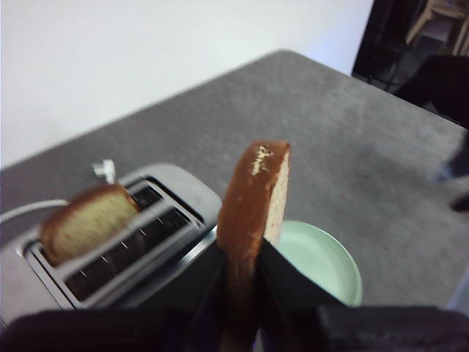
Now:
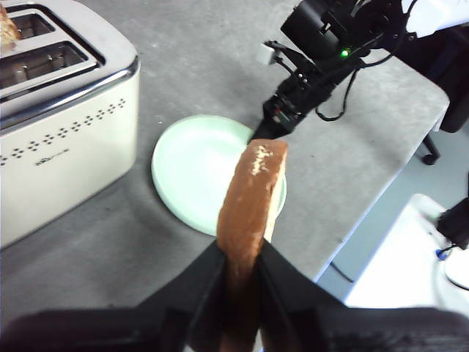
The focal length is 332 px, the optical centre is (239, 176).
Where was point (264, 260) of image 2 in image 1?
on the gripper
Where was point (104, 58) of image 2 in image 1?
[201, 216]
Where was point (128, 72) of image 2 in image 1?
hidden
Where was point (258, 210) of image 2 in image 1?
moved
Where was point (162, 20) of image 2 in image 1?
[229, 131]
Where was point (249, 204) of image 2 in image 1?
moved
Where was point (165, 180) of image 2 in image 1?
hidden
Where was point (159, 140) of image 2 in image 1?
hidden
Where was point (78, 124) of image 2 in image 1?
hidden
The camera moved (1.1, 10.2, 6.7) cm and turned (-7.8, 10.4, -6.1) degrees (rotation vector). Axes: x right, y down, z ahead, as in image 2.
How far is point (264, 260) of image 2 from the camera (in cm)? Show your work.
Match in image 1: it moves with the camera, so can't triangulate
Estimated depth ~ 10.5 cm
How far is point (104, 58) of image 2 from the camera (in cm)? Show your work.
Match in image 1: (201, 216)
Lens distortion: small
Corrected for the turn = (201, 216) rotated by (7.8, -10.4, 6.1) degrees = (137, 164)
Disparity in y = 164 - 58 = 106 px
Pixels from centre = 164 - 176 = -12 px
Depth = (focal length * move down - pixels from centre * move ahead) / disparity = (332 * 10.2 - (-12) * 6.7) / 106 = (3386.4 - (-80.4)) / 106 = 3466.8 / 106 = 32.7 cm
